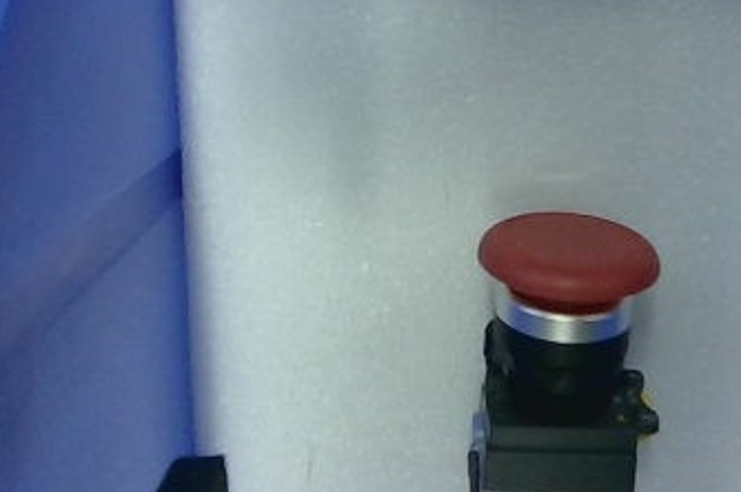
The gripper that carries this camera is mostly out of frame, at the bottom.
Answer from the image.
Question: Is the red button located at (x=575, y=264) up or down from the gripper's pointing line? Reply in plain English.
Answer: To aim directly at the red button located at (x=575, y=264), the end effector must shift, in its own frame, up.

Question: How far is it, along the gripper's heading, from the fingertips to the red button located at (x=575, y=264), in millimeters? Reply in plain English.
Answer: Depth-wise, along the approach, the red button located at (x=575, y=264) lies in front of the fingers by 51 millimeters.

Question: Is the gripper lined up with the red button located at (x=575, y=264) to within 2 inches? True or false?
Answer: True

